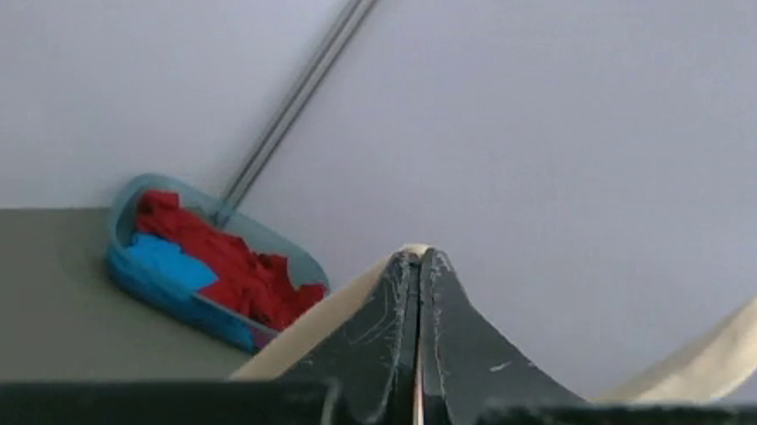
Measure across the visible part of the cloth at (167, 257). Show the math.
Real size ≈ 14.5 cm
Opposite edges: (132, 238), (212, 283)
Size in the image = √((212 − 132)² + (283 − 238)²) = 92 px
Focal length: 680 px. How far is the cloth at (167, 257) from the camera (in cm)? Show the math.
Depth = focal length × real size ÷ size in the image = 680 × 14.5 ÷ 92 = 107.2 cm
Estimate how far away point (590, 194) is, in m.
1.01
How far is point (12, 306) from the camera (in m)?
0.82
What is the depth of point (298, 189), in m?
1.23
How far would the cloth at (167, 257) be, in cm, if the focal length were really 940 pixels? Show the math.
Depth = focal length × real size ÷ size in the image = 940 × 14.5 ÷ 92 = 148.2 cm
